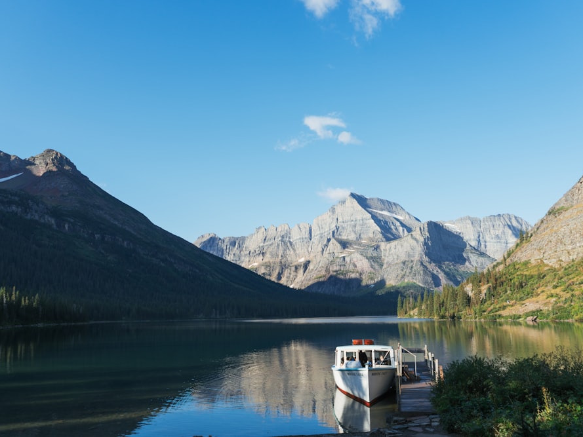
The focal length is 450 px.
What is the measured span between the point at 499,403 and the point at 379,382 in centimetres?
1743

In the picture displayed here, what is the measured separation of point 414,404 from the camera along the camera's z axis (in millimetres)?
40119

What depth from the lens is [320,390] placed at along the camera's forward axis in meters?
58.7

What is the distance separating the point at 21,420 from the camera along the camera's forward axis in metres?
42.2

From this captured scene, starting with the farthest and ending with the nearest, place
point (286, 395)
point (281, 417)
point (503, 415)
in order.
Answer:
point (286, 395), point (281, 417), point (503, 415)

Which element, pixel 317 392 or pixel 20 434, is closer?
pixel 20 434

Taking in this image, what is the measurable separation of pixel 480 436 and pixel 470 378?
10530 mm

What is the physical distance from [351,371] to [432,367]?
50.0ft

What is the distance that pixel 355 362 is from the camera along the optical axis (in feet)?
156

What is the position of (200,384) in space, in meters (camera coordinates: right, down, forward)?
(-12.82, 23.35, 64.04)

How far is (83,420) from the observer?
4229cm

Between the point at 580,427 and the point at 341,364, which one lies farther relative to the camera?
the point at 341,364

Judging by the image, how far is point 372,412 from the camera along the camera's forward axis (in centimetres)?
4427

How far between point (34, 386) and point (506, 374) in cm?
5738

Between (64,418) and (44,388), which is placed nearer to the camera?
(64,418)

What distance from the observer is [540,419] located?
2451 centimetres

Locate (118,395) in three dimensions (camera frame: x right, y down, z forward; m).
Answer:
(-20.93, 21.41, 55.12)

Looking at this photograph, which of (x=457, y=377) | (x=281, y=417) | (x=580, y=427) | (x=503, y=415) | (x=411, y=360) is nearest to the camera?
(x=580, y=427)

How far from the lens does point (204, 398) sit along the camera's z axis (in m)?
54.2

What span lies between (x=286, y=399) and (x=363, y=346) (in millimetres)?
11296

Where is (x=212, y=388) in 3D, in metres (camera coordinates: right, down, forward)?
(-10.57, 22.74, 60.67)

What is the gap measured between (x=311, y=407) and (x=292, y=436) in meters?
18.0

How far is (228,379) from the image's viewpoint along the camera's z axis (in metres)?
69.1
